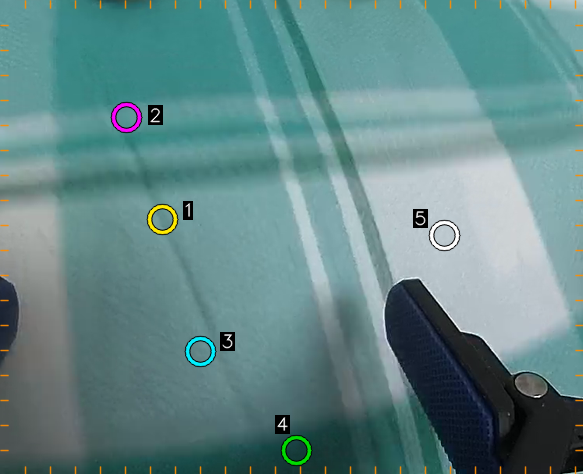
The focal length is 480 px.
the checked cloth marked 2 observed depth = 0.146 metres
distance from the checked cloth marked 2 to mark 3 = 0.078 metres
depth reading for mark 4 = 0.122 metres
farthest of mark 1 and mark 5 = Mark 5
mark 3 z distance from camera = 0.126 metres
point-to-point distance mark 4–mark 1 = 0.076 metres
